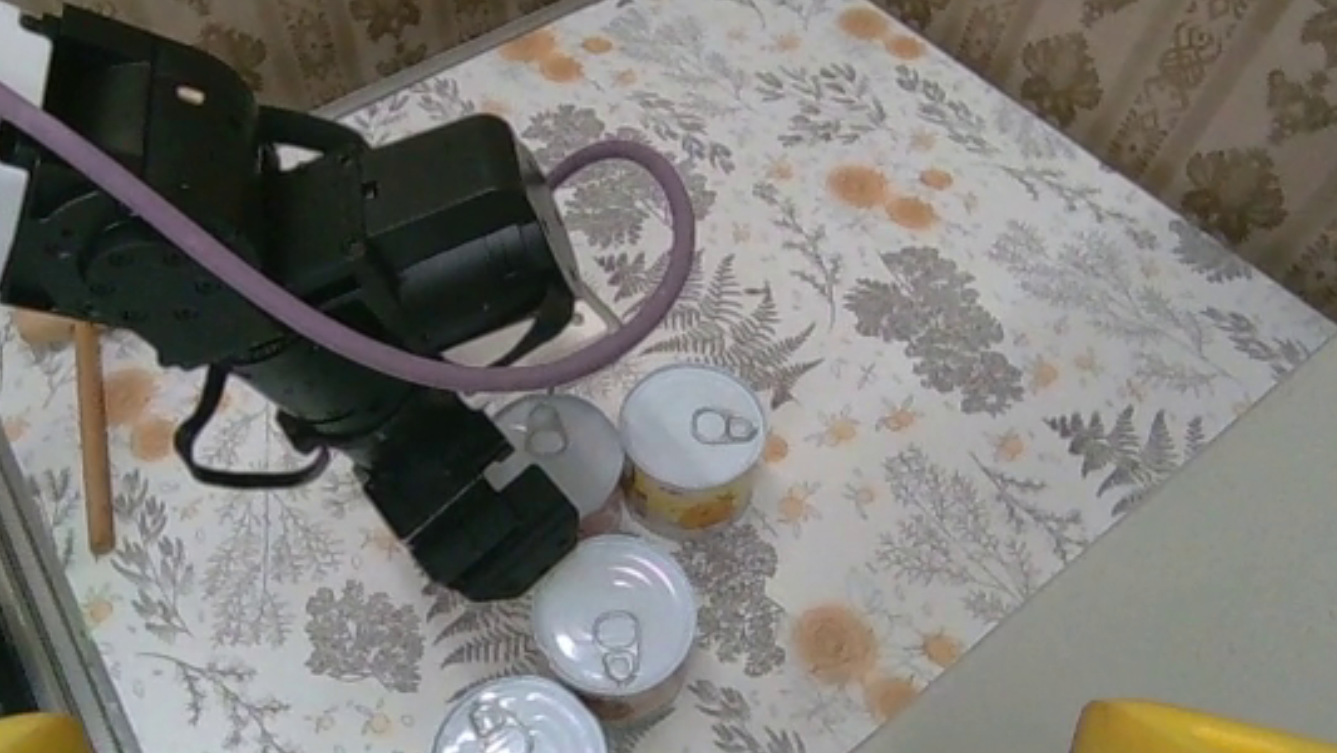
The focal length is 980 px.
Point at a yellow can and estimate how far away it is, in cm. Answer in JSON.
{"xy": [691, 420], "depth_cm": 50.0}
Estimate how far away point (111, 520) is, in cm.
54.0
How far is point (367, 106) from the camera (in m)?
0.730
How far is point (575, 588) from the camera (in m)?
0.450
